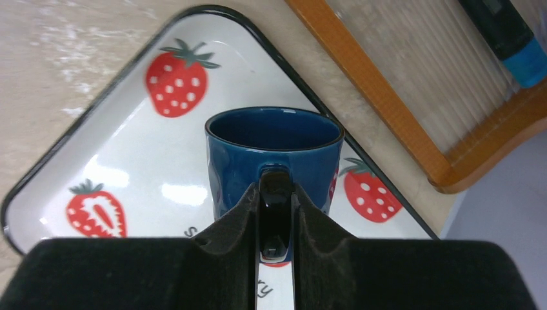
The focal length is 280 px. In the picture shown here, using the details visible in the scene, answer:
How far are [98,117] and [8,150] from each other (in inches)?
3.29

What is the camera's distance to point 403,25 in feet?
0.746

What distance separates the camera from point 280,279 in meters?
0.282

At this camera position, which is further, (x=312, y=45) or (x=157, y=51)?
(x=312, y=45)

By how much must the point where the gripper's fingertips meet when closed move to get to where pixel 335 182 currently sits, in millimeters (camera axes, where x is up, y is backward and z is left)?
(1, -31, -38)

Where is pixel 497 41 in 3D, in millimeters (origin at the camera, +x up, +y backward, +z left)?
(90, -211, -167)

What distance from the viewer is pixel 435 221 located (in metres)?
0.287

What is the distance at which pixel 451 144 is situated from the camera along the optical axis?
262 mm

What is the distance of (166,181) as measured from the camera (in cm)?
24.0

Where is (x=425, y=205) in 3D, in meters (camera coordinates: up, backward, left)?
(-0.045, -0.280, -0.147)

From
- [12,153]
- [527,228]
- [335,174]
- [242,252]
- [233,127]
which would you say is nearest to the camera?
[242,252]

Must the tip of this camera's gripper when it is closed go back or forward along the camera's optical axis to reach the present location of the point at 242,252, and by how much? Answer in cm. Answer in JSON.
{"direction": "back", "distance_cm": 8.9}

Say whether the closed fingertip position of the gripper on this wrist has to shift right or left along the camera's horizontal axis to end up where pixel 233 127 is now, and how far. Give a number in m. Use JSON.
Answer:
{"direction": "left", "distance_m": 0.030}

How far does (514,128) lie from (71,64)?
0.356m

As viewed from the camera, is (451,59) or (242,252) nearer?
(242,252)

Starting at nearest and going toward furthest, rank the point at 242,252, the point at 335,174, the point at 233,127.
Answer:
the point at 242,252 → the point at 335,174 → the point at 233,127

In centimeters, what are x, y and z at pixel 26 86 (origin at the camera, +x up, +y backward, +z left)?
(5.5, -21.0, 19.1)

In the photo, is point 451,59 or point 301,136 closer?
point 301,136

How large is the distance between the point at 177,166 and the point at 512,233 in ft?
1.058

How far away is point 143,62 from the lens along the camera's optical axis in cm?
20.0

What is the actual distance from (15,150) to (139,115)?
0.339ft

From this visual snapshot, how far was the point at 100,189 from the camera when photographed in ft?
0.769

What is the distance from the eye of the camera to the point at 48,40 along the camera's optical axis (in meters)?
0.204

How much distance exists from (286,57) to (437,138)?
0.520 feet

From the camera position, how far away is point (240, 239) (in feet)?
0.250

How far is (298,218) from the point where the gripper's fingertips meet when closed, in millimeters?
54

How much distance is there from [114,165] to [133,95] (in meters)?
0.062
